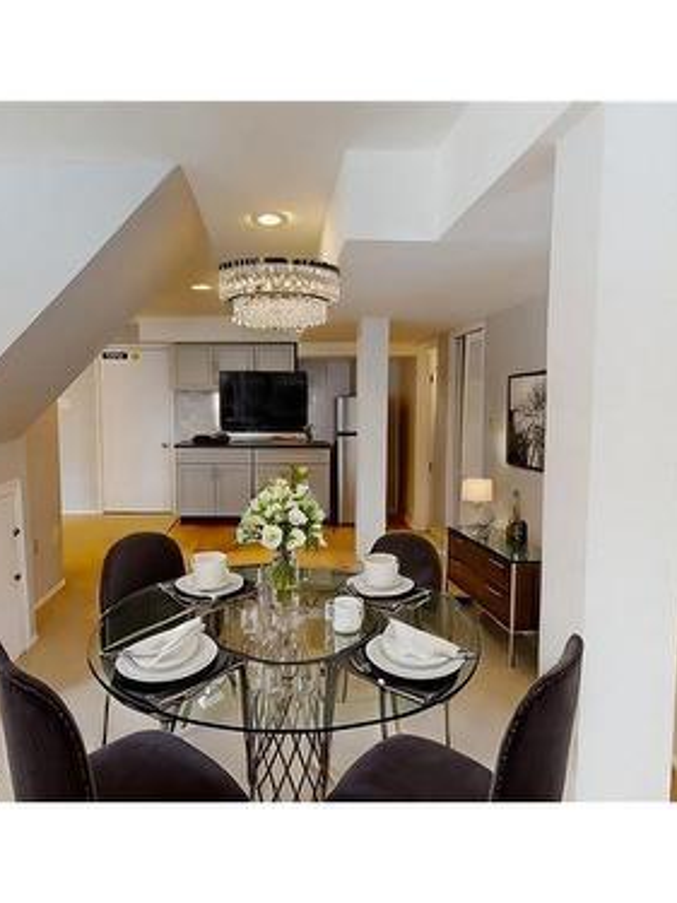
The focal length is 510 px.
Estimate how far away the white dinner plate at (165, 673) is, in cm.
140.5
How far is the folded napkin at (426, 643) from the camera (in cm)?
148.9
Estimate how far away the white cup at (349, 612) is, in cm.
168.3
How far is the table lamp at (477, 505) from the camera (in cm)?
355.9
